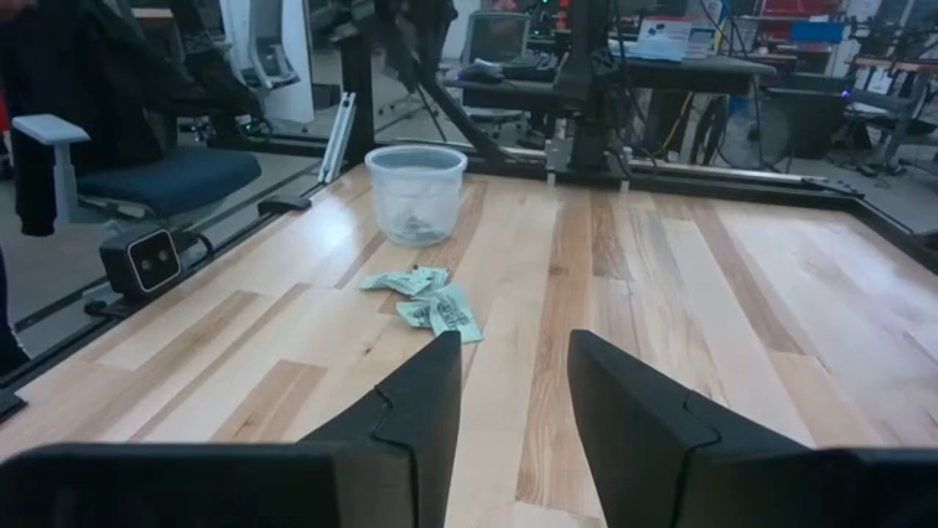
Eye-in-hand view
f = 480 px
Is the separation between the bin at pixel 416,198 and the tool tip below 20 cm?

No.

